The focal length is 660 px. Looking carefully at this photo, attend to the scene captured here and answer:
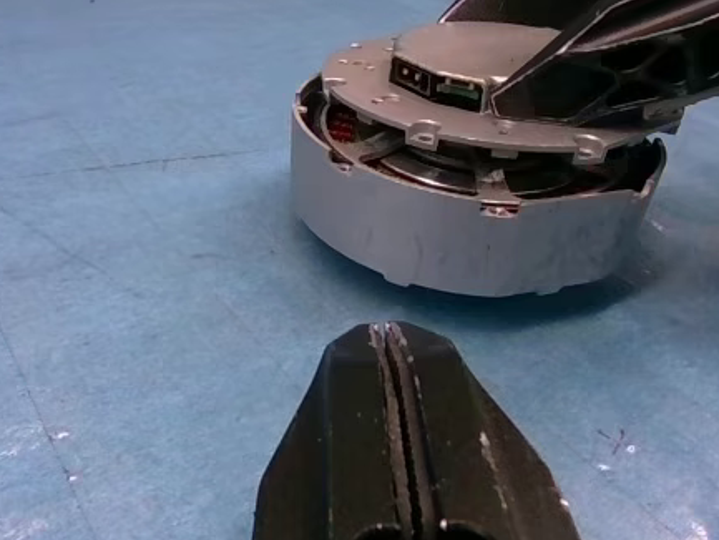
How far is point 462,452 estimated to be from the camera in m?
0.070

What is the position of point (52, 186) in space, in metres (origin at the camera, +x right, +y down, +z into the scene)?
(-0.086, -0.023, 0.179)

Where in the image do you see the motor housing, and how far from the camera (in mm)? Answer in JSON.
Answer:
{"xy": [455, 228], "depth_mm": 136}

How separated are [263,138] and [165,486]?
136 mm

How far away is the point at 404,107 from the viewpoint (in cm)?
14.4

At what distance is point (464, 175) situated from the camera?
138 mm

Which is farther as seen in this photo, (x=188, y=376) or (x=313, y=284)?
(x=313, y=284)

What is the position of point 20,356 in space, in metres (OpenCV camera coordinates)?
(-0.067, 0.017, 0.127)

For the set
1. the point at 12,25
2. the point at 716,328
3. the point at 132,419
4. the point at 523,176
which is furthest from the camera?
the point at 12,25

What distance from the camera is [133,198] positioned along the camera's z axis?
179mm

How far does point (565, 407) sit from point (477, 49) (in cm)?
8.7

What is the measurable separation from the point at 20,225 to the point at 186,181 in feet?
0.155

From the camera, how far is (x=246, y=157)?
8.11 inches

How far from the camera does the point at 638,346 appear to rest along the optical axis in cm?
15.4

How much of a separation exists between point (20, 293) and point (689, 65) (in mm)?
147

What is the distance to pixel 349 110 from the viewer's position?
15.1cm

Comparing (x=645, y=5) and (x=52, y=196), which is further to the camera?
(x=52, y=196)

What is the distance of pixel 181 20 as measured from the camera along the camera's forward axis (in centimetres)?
31.1
